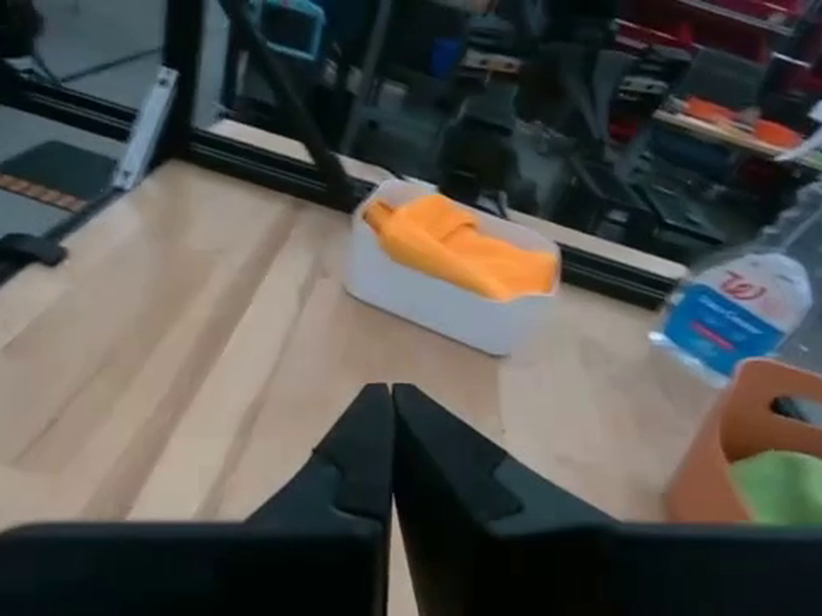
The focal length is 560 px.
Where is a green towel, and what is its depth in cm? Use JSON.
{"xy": [798, 490], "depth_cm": 36.2}
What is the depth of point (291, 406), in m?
0.413
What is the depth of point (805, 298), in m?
0.517
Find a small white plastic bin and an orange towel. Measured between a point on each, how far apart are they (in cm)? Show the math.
Small white plastic bin: pixel (485, 324), depth ≈ 51.5 cm
Orange towel: pixel (432, 240), depth ≈ 49.6 cm
Difference across the image ≈ 9.1 cm
Depth difference = 51.5 − 49.6 = 1.9 cm
Straight-line distance = √(difference across the image² + depth difference²) = √(9.1² + 1.9²) = 9.3 cm
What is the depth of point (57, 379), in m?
0.380
